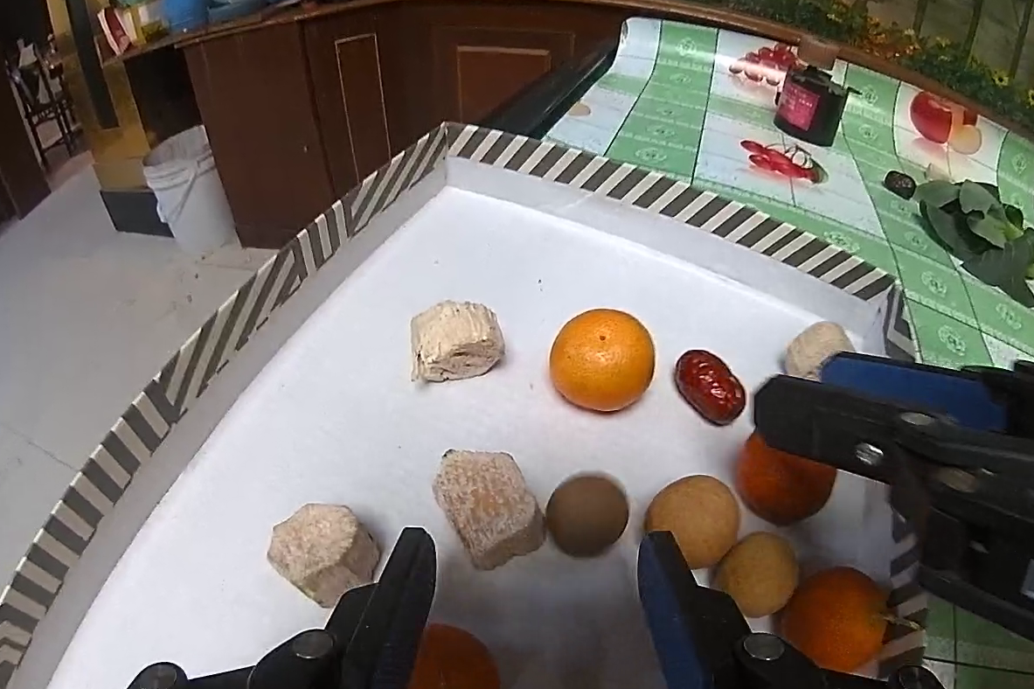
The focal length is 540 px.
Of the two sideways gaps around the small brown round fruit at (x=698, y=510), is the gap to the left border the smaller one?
no

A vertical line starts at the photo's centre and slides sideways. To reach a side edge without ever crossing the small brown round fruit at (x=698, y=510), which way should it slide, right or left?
left

